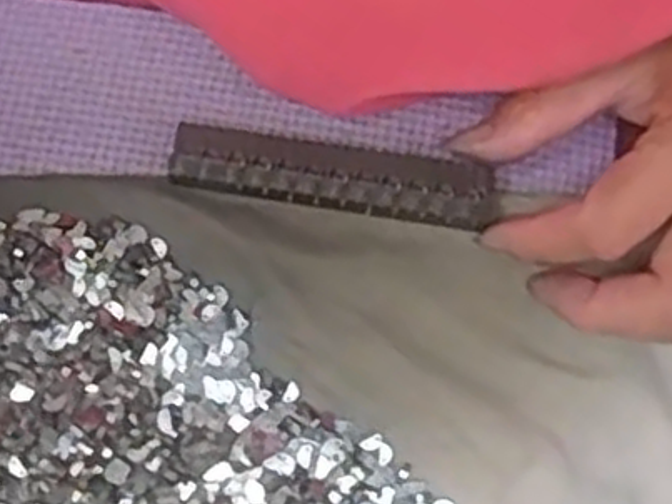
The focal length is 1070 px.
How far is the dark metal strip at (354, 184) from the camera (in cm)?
32.9
